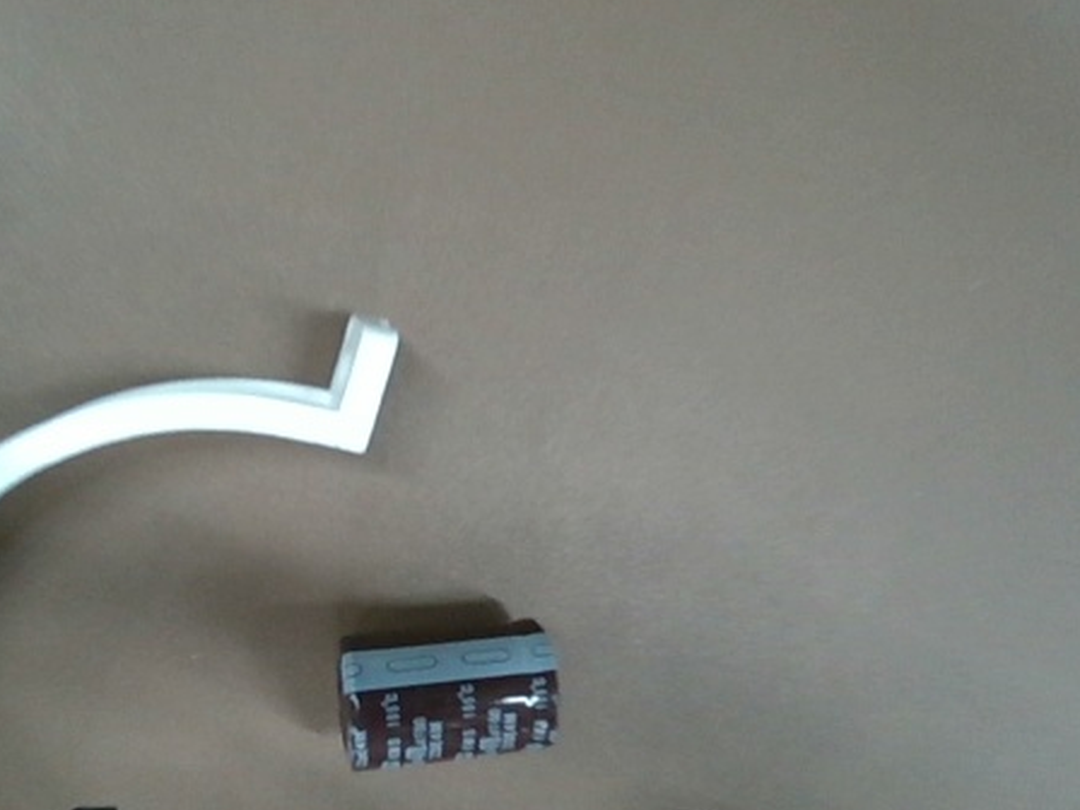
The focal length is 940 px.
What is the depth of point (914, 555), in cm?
24.7
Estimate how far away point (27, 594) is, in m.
0.199
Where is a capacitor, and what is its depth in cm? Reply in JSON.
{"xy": [449, 700], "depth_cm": 20.0}
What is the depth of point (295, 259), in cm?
20.1
